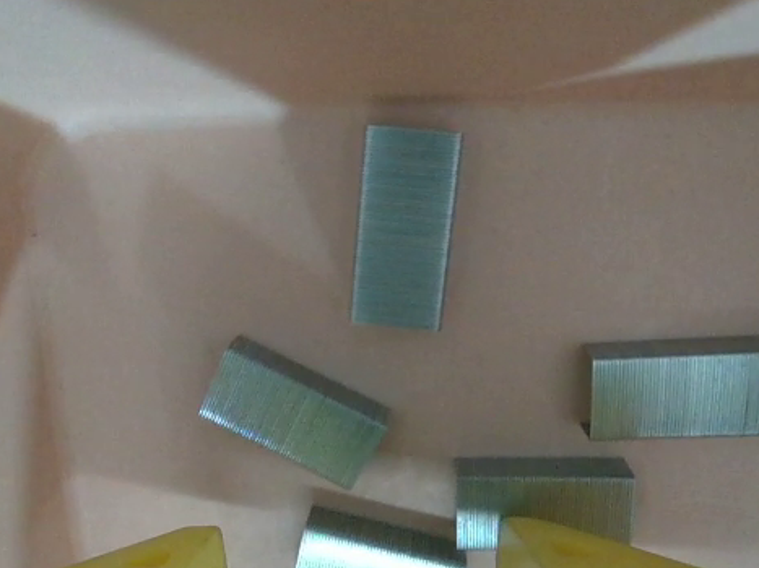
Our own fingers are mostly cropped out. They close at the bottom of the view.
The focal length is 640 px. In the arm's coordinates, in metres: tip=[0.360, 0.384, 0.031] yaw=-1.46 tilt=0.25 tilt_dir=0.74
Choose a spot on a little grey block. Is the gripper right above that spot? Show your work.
Little grey block: at (267, 398)
Where the gripper would land: (366, 537)
Error right in the picture ≈ -0.014 m
Error up in the picture ≈ 0.023 m
Picture right, in the arm's axes = (cos(yaw), sin(yaw)) = (cos(-1.46), sin(-1.46)) = (0.111, -0.994)
Picture up, in the arm's axes = (-sin(yaw), cos(yaw)) = (0.994, 0.111)
Move = error right × picture right + error up × picture up = -0.014 × (0.111, -0.994) + 0.023 × (0.994, 0.111) = (0.021, 0.016) m
Goal = tip + move = (0.360, 0.384) + (0.021, 0.016) = (0.381, 0.400) m
Length of the move = √(0.021² + 0.016²) = 0.026 m
Lined up (within 0.02 m)? 0.026 ≥ 0.02, so no
